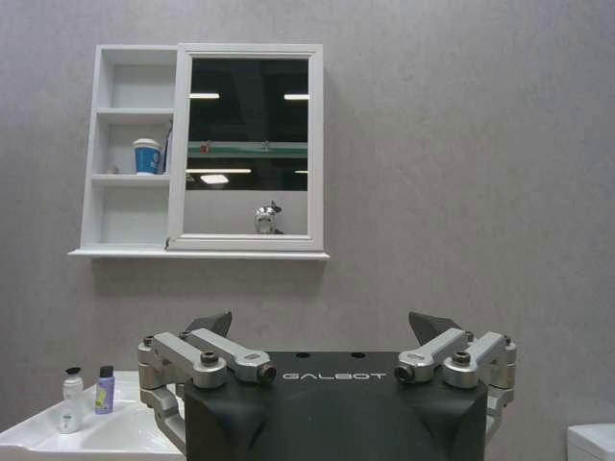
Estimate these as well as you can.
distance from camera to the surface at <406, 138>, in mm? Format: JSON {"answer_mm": 1213}
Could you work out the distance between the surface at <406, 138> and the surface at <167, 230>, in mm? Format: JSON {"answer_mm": 797}
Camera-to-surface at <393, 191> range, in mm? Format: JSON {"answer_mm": 1197}
